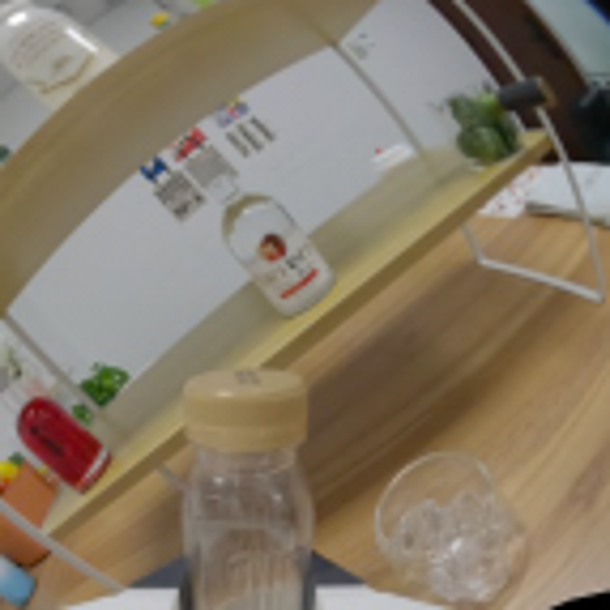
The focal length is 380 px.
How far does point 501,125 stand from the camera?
20.0 centimetres

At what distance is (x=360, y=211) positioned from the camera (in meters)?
0.327

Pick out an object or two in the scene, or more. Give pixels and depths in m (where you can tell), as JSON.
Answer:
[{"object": "white bottle", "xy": [49, 49]}, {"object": "short glass cup", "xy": [450, 526]}, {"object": "red-labelled bottle", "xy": [275, 253], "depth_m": 0.193}, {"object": "clear bottle", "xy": [249, 560]}, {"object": "two-tier wooden shelf", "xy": [147, 108], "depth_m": 0.208}, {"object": "red can", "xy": [61, 441], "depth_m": 0.183}]

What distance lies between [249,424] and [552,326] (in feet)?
1.048

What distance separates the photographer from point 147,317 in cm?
191.6

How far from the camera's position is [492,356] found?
0.313 m

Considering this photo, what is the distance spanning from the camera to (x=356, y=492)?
277 mm

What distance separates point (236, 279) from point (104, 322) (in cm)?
77.7

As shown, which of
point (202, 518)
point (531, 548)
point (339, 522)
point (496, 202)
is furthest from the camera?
point (496, 202)

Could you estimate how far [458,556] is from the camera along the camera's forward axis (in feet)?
0.421

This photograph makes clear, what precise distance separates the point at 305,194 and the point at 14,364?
165.1cm

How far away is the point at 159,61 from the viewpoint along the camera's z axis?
0.513 feet

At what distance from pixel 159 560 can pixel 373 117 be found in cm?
231.3

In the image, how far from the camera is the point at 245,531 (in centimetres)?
8.3

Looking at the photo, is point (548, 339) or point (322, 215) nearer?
point (548, 339)

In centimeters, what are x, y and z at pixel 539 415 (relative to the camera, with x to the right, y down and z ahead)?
(18.0, 7.1, 22.9)

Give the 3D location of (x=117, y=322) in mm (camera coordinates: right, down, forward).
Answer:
(-1023, 68, 1871)

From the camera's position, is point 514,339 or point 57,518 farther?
point 514,339
